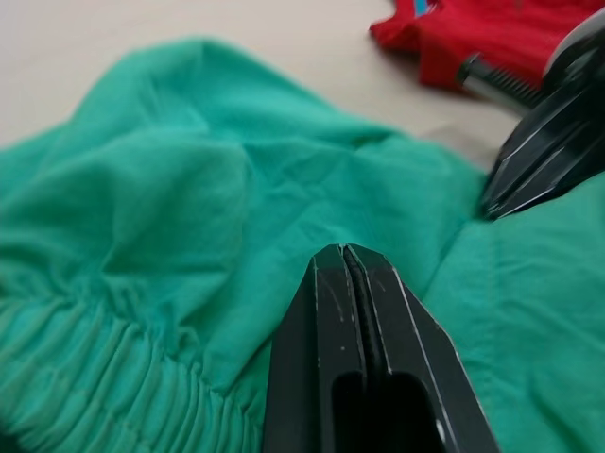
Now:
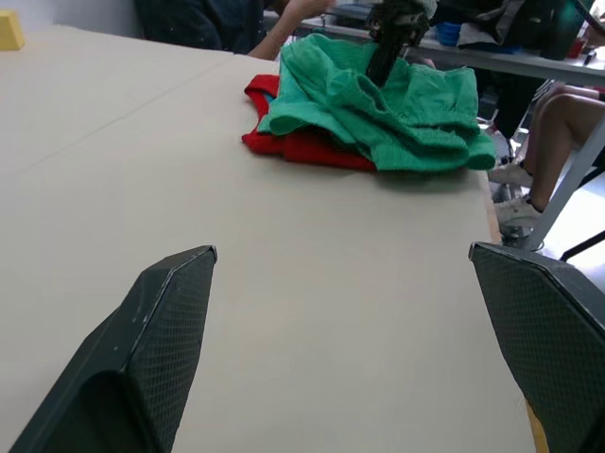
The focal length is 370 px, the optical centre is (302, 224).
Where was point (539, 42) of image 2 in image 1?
out of view
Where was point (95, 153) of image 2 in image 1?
[178, 27]
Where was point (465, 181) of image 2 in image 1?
out of view
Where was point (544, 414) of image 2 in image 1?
on the gripper
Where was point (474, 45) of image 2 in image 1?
out of view
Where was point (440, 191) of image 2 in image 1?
out of view
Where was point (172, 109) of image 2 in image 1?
out of view
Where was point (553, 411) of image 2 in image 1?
on the gripper
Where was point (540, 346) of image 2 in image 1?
on the gripper
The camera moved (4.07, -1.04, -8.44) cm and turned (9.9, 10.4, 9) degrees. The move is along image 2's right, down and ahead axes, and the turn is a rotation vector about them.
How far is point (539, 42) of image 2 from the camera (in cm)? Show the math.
Same point in image 1: out of view, so can't triangulate
Estimated depth ≈ 91.3 cm
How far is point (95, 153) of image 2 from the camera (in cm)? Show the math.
Same point in image 1: (178, 27)
Lens distortion: small
With the camera's turn undone = (178, 27) rotated by (-9.9, -10.4, -9) degrees = (84, 116)
Parallax in y = 116 - 153 = -37 px
Pixels from centre = 116 - 224 = -108 px
Depth = (focal length * move down - pixels from centre * move ahead) / parallax = (370 * (-1.04) - (-108) * (-8.44)) / (-37) = (-384.8 - 911.52) / (-37) = -1296.32 / (-37) = 35.0 cm
